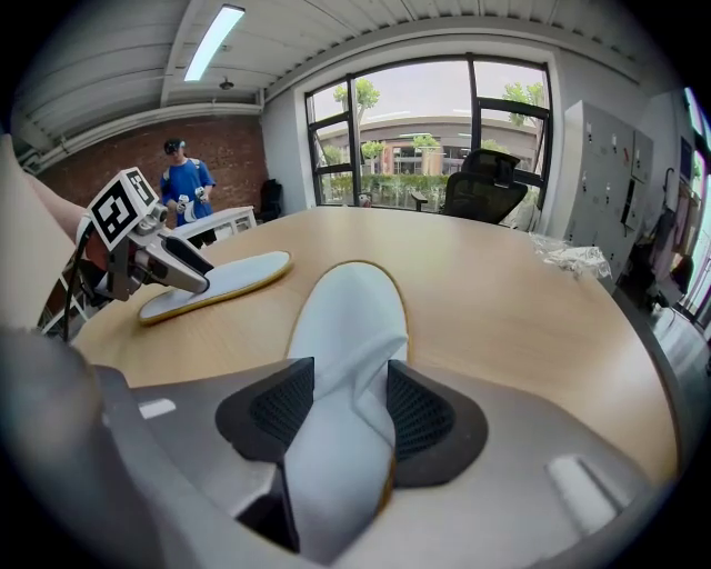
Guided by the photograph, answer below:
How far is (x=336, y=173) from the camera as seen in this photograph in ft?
8.383

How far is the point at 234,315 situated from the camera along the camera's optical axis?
153 mm

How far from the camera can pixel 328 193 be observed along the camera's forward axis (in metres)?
2.833

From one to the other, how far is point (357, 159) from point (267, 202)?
1912mm

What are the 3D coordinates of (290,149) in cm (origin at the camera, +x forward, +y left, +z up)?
(238.7, 109.8, 225.3)

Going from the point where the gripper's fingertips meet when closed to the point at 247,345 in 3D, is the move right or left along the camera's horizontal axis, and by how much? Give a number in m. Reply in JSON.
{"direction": "left", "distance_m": 0.084}

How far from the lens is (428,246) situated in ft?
0.934

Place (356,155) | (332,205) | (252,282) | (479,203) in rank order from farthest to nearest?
(332,205) → (356,155) → (479,203) → (252,282)

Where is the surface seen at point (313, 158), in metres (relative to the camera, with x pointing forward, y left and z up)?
(2.520, 0.694, 2.107)

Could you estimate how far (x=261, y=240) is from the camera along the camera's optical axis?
14.78 inches

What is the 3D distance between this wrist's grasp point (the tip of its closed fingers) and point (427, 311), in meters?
0.089

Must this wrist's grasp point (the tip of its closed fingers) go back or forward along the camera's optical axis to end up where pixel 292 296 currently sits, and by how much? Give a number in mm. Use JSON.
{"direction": "forward", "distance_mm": 48}

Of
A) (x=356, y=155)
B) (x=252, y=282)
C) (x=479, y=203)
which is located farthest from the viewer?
(x=356, y=155)

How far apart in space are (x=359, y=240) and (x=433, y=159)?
2297 mm

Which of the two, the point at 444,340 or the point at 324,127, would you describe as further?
the point at 324,127

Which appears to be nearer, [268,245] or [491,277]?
[491,277]

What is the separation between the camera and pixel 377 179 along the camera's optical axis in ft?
7.527

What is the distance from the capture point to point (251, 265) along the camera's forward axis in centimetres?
24.1

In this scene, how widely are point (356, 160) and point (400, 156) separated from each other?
65.4cm

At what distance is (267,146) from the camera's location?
257.8cm

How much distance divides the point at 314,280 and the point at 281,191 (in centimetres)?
357.3

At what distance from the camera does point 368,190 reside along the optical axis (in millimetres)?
2451

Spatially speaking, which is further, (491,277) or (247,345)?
(491,277)

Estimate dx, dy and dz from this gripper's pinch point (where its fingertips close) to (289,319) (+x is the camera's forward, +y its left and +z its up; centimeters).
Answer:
(2.9, 4.8, 1.8)

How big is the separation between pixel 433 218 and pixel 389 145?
7.345ft

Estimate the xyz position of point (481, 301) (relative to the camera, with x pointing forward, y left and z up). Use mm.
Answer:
(151, -136, -25)

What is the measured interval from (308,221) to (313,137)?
2.930m
